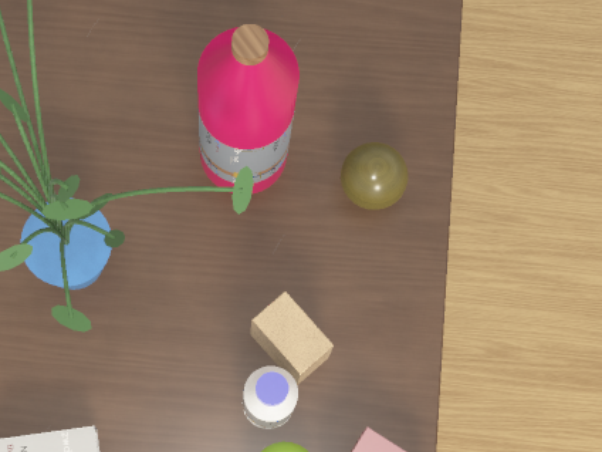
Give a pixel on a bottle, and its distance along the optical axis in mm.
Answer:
(270, 397), 1370 mm

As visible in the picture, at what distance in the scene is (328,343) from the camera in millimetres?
1409

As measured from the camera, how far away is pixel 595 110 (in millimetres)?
2412

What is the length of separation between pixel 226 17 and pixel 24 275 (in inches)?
13.19

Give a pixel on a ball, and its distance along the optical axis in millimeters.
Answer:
(374, 175), 1465 millimeters

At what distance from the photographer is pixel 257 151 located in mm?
1381

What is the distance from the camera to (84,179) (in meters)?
1.52

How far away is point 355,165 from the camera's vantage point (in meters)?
1.47

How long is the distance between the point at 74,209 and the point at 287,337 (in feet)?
1.02

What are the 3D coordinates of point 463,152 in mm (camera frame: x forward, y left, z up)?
(2383, -254, 114)

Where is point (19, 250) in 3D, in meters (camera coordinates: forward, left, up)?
(1.278, 0.237, -0.021)

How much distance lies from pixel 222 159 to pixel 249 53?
0.693ft

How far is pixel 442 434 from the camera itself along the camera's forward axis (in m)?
2.27

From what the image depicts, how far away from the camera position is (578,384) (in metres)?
2.30

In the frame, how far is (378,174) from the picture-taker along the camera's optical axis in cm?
146.5
